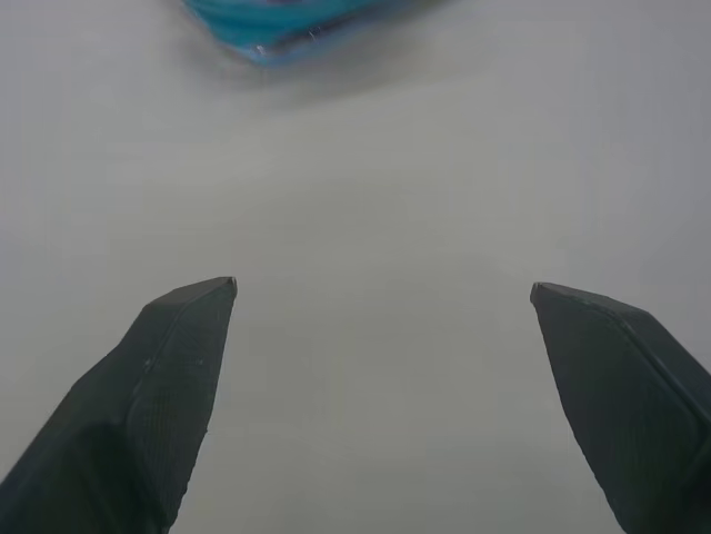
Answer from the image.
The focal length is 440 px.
Q: From where the camera stands, is the spot at pixel 572,402 or the spot at pixel 139,495 closer?
A: the spot at pixel 139,495
Q: Depth to the spot at pixel 686,375, please.
A: 61 mm
Q: Work out how far the spot at pixel 193,403 is from the camera's viewpoint.
A: 74 mm
Q: Is the spot at pixel 576,348 at less than 36 mm from the camera?
A: no
Q: I'd like the distance from the camera to the spot at pixel 188,383.
A: 72 mm
Q: distance from the spot at pixel 193,403 to the spot at pixel 686,375?
A: 76 mm
